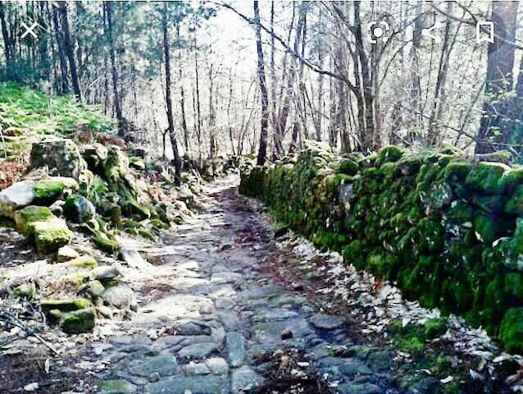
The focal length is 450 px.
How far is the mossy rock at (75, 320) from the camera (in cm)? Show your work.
Endpoints: (59, 325), (96, 317)
Physical size ~ 36.0 cm
Apparent size = sqrt((96 - 59)**2 + (325 - 317)**2) = 38 px
Depth = focal length * physical size / apparent size = 450 * 36.0 / 38 = 426.3 cm
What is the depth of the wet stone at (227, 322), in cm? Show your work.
Endpoints: (219, 321), (240, 321)
Physical size ~ 22.9 cm
Apparent size = 240 - 219 = 21 px
Depth = focal length * physical size / apparent size = 450 * 22.9 / 21 = 490.7 cm
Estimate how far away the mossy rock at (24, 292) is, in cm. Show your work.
Endpoints: (12, 291), (36, 291)
Physical size ~ 24.0 cm
Apparent size = 36 - 12 = 24 px
Depth = focal length * physical size / apparent size = 450 * 24.0 / 24 = 450.0 cm
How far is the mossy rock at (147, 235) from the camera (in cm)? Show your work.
Endpoints: (138, 229), (154, 239)
Physical size ~ 39.9 cm
Apparent size = sqrt((154 - 138)**2 + (239 - 229)**2) = 19 px
Depth = focal length * physical size / apparent size = 450 * 39.9 / 19 = 945.0 cm
